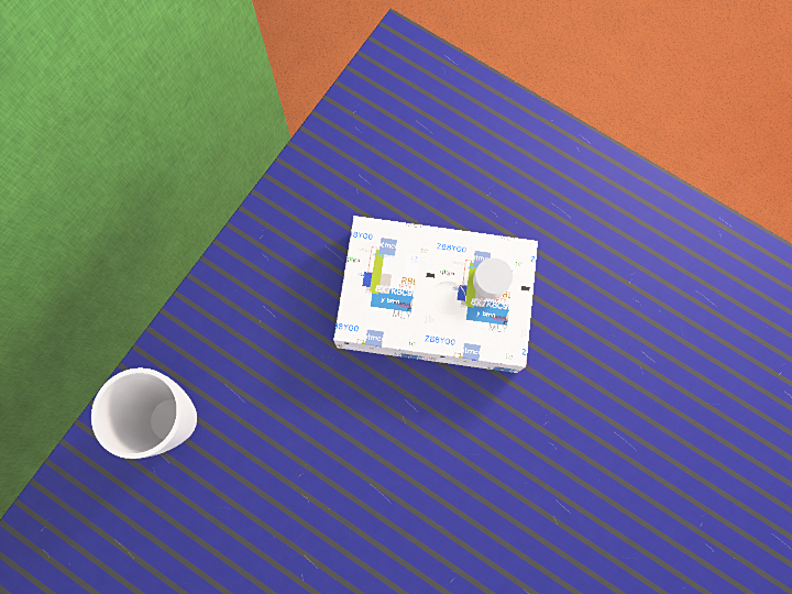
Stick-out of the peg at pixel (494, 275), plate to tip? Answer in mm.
About 23 millimeters
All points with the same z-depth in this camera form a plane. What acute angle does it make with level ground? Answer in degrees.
About 14°
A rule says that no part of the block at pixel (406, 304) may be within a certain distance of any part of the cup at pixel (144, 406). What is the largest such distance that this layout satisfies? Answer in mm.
About 153 millimeters
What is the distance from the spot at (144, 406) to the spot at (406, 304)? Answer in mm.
About 289 millimeters
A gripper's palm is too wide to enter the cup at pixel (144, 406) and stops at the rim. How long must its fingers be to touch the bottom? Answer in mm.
About 106 millimeters
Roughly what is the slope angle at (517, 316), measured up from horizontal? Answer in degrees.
About 0°
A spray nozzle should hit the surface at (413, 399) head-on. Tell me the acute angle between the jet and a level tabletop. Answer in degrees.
About 90°
